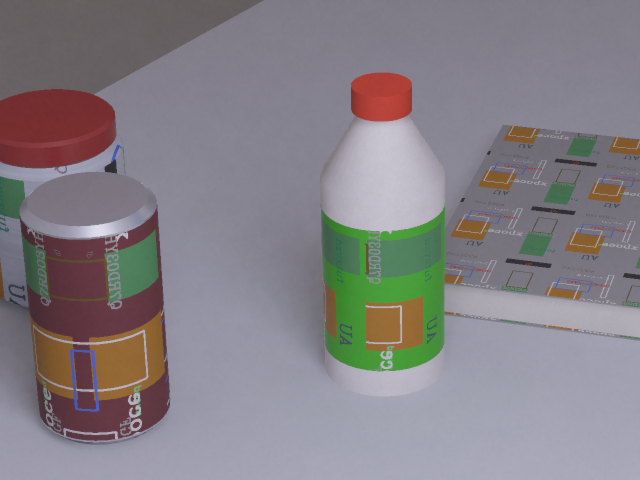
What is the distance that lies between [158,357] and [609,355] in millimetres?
241

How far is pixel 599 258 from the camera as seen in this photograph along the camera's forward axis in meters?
1.18

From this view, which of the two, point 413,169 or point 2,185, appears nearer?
point 413,169

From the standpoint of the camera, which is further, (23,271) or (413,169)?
(23,271)

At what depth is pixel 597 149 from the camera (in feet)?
4.27

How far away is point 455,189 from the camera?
1304 mm

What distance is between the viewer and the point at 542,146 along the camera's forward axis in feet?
4.29

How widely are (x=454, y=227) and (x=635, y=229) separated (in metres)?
0.10

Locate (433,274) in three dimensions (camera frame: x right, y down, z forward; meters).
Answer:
(0.057, 0.017, 1.079)

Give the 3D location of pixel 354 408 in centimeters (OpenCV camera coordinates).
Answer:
(1.7, 8.5, 108.9)

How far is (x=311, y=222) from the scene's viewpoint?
50.02 inches

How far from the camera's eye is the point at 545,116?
54.89 inches

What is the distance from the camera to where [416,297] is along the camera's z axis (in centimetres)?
107.6

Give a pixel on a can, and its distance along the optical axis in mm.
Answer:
(96,306), 1024 mm

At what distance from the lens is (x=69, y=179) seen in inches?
41.43

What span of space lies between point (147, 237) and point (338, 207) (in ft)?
0.32

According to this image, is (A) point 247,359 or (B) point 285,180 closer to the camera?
(A) point 247,359

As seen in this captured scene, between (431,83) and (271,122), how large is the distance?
0.396 feet
